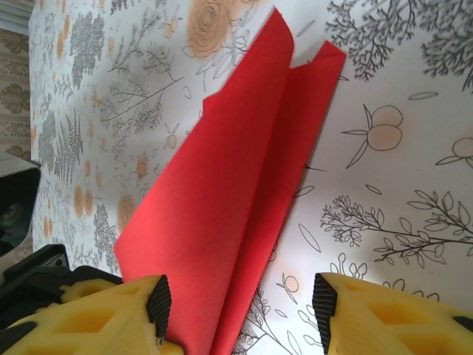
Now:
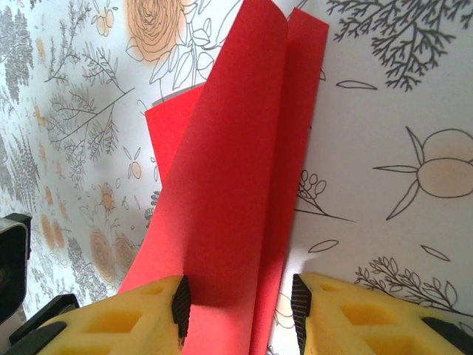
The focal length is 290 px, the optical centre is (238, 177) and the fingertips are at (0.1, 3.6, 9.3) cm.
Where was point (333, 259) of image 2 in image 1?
[309, 200]
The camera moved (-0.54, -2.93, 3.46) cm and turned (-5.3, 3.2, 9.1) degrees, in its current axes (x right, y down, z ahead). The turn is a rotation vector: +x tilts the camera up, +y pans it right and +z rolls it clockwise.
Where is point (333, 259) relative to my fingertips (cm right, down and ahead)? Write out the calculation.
Same point in image 1: (309, 200)
Lens distortion: small
Corrected for the turn = (309, 200) rotated by (5.3, -3.2, -9.1) degrees = (293, 163)
Parallax in y = 163 - 259 = -96 px
Pixels from centre = 163 - 177 = -14 px
Depth = (focal length * move down - pixels from centre * move ahead) / parallax = (290 * (-2.93) - (-14) * 3.46) / (-96) = (-849.7 - (-48.44)) / (-96) = -801.26 / (-96) = 8.3 cm
Right of the camera = (x - centre x) * depth / focal length = (333 - 238) * 8.3 / 290 = 2.7 cm
Down from the camera = (y - centre y) * depth / focal length = (259 - 177) * 8.3 / 290 = 2.3 cm
From the fingertips = (right, down, depth) - fingertips = (2.7, 2.3, 8.3) - (0.1, 3.6, 9.3) = (2.6, -1.3, -1.0) cm
Would the fingertips close on that exact spot? maybe
